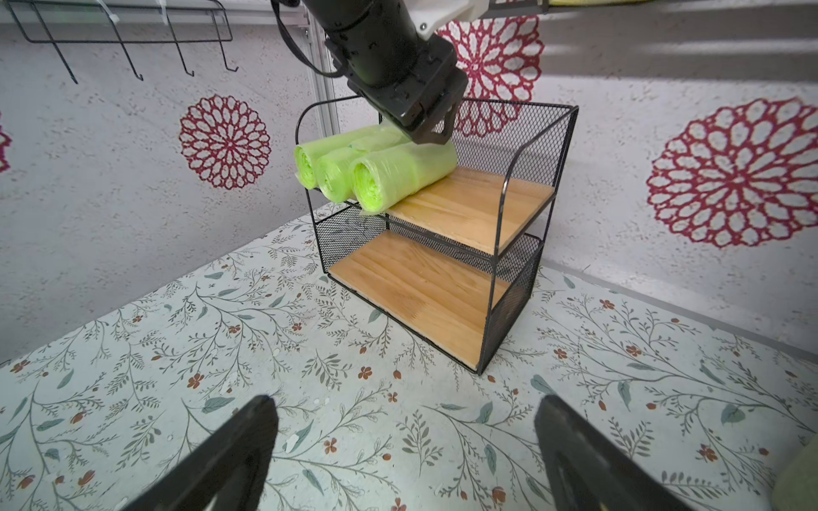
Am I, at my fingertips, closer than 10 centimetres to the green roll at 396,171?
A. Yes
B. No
B
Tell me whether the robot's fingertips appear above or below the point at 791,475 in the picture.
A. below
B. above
B
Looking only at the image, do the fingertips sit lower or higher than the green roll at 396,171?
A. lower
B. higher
A
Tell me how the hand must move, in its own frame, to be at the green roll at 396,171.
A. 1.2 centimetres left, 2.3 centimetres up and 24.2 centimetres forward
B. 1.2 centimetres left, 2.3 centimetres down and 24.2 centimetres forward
A
